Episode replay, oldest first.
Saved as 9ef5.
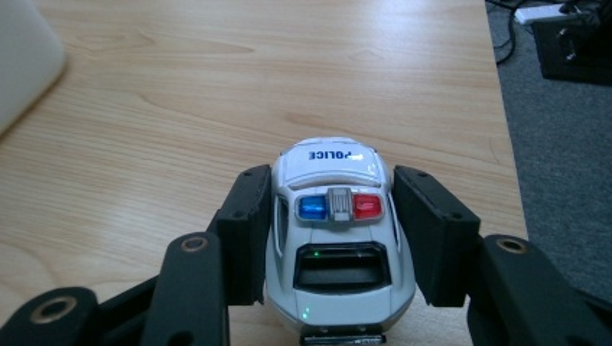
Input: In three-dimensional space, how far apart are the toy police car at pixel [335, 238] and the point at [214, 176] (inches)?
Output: 3.6 inches.
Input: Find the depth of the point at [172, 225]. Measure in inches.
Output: 5.6 inches.
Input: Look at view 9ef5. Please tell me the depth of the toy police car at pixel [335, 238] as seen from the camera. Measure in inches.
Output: 3.2 inches.
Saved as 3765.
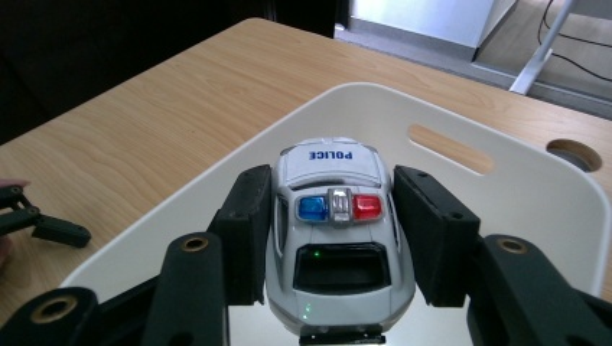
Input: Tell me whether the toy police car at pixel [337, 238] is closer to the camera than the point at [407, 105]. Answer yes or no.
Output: Yes.
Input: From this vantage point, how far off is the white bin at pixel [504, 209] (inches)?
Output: 9.6 inches.
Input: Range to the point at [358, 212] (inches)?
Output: 3.3 inches.
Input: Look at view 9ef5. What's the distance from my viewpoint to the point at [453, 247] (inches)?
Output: 2.8 inches.
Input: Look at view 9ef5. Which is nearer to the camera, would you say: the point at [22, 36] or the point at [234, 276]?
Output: The point at [234, 276].
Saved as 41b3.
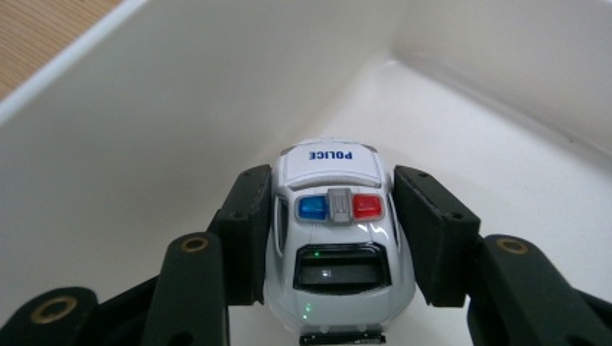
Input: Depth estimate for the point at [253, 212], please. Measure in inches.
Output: 3.0 inches.
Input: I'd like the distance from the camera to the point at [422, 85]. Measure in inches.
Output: 6.1 inches.
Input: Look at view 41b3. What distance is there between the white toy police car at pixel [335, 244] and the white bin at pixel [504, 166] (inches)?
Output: 4.0 inches.
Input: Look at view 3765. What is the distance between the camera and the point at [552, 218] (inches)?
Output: 8.2 inches.
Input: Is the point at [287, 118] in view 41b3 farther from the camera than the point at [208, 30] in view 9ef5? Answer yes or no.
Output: No.
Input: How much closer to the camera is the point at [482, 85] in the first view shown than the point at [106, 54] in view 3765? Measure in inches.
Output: 36.2 inches.
